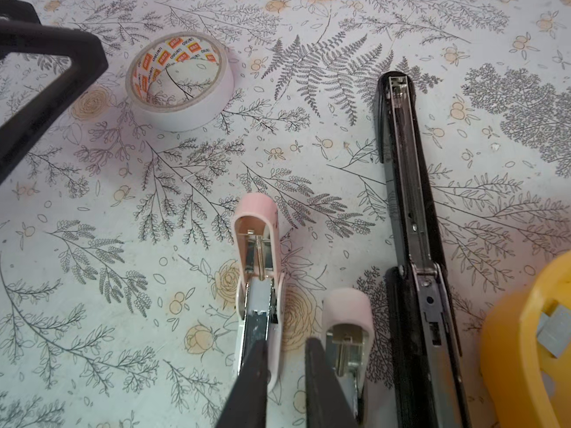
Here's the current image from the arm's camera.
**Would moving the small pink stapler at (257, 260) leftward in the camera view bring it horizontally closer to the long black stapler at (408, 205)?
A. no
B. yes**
A. no

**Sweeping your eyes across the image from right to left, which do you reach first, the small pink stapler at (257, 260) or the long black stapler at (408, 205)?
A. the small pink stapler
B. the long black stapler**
B. the long black stapler

